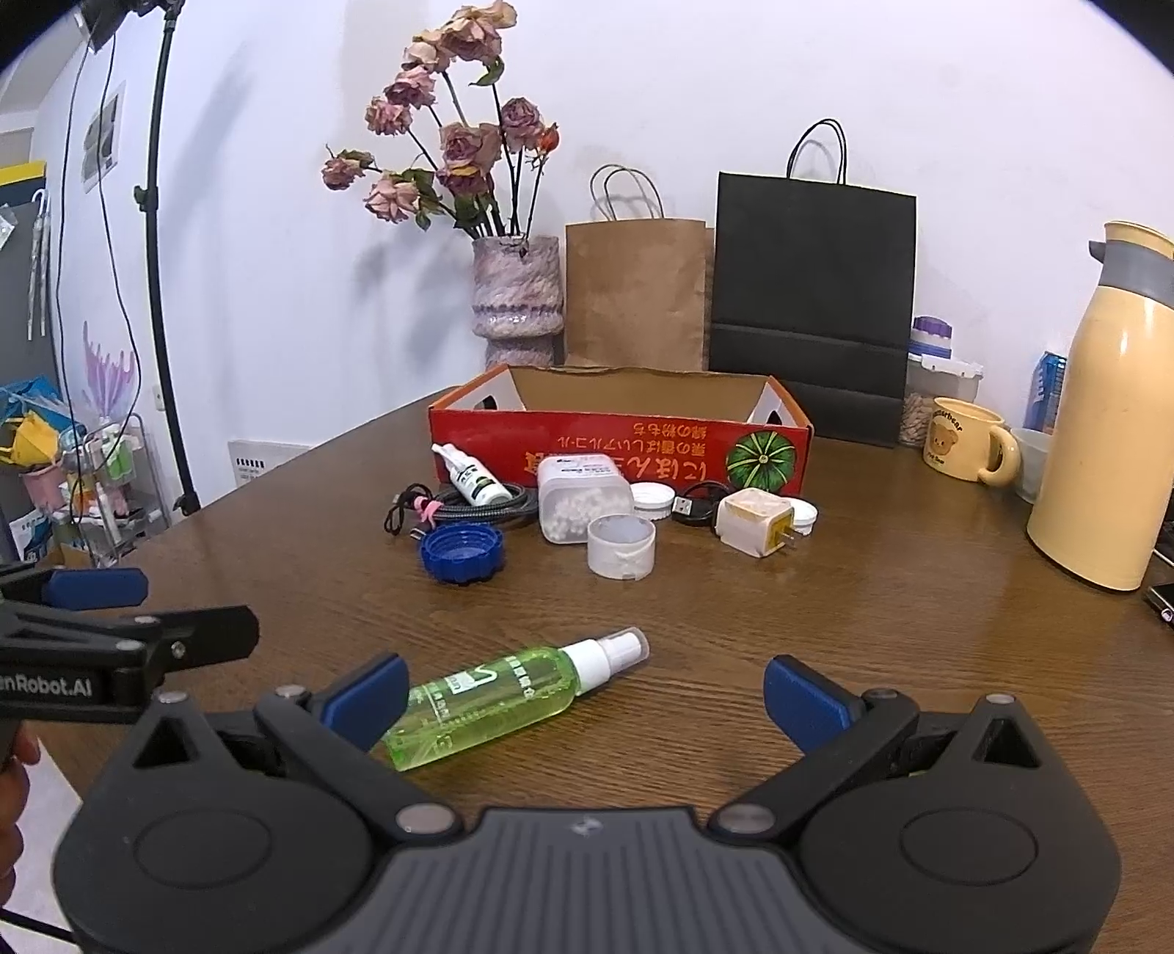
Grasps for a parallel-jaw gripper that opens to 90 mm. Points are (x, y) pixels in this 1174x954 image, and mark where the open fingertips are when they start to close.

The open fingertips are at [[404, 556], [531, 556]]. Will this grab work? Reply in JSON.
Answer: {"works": true}

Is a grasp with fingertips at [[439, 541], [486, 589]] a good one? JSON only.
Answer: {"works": true}

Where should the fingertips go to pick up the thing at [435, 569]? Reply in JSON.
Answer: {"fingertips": [[408, 570], [519, 556]]}

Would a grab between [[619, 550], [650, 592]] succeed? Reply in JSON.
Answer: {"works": true}

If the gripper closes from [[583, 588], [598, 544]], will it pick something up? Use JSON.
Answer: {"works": true}

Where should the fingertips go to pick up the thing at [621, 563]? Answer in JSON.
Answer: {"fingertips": [[566, 561], [674, 570]]}

